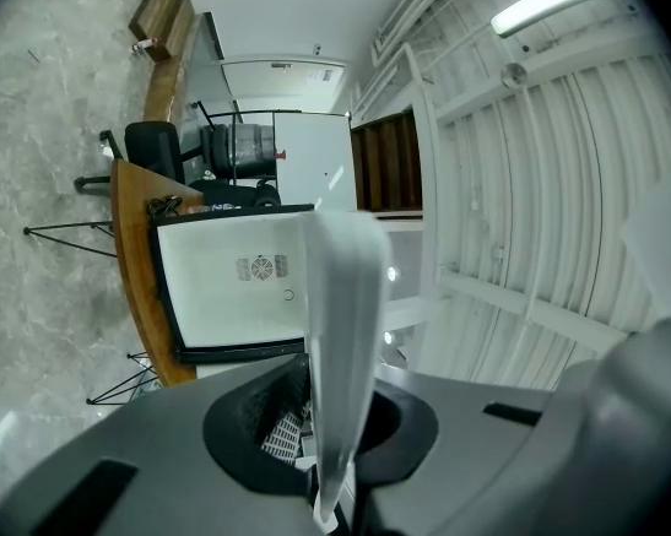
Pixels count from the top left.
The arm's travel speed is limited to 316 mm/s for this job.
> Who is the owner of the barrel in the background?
The owner of the barrel cannot be determined from the photo.
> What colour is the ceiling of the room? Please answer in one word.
White.
> From the camera's point of view, which is nearer: the spot at (x=306, y=158) or the spot at (x=236, y=319)? Answer in a sentence.
The spot at (x=236, y=319) is nearer the lens.
> The point near (x=234, y=288) vs the point near (x=387, y=168): is the first one nearer the camera?
yes
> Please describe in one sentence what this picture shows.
The picture shows a sideways wide-angle view of an indoor room with a wooden table, a large black-framed screen or board, black chairs, a barrel and a white ceiling, with grey device parts and a long white object in the foreground.
> The spot at (x=188, y=309) or the spot at (x=378, y=133), which one's closer? Answer in a sentence.
That would be the spot at (x=188, y=309).
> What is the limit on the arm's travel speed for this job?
The arm's travel speed is limited to 316 mm/s.
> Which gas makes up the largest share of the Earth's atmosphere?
Nitrogen makes up the largest share of the Earth's atmosphere.
> What's the distance from my viewpoint to the spot at (x=341, y=179), in m? Answer in a sentence.
That's 1.88m.
